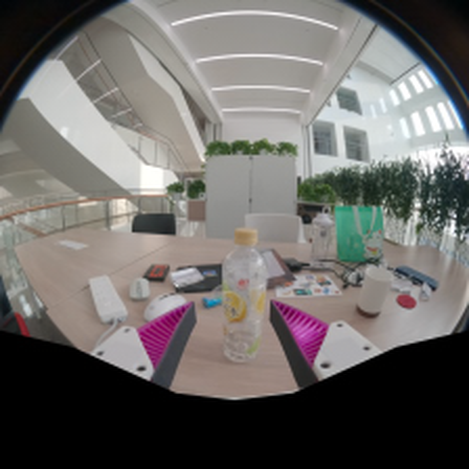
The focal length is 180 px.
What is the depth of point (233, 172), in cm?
307.6
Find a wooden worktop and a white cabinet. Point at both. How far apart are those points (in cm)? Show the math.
Wooden worktop: pixel (231, 361), depth ≈ 25.9 cm
White cabinet: pixel (252, 193), depth ≈ 309.7 cm
Difference in the image plane ≈ 95.6 cm
Depth difference = 309.7 - 25.9 = 283.8 cm
Straight-line distance = √(difference in the image plane² + depth difference²) = √(95.6² + 283.8²) = 299.5 cm
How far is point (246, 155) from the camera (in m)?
3.00
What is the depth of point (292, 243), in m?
1.06
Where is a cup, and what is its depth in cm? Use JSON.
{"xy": [371, 300], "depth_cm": 32.1}
